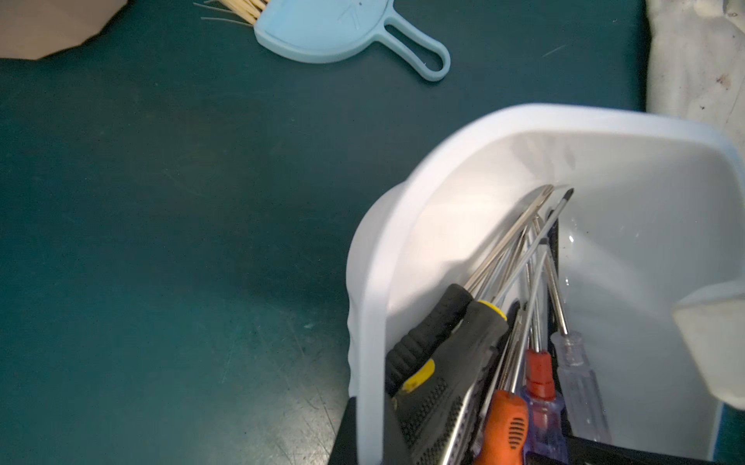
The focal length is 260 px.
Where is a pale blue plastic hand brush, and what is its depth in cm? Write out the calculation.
Position in the image: (311, 31)
Opposite edges: (238, 15), (443, 45)
Span in the image = √((443 - 238)² + (45 - 15)²) = 207 px
True span ≈ 13.3 cm
Distance = focal length × true span / span in the image = 260 × 13.3 / 207 = 16.7 cm
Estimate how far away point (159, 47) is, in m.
0.158
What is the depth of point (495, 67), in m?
0.189
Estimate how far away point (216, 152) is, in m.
0.161
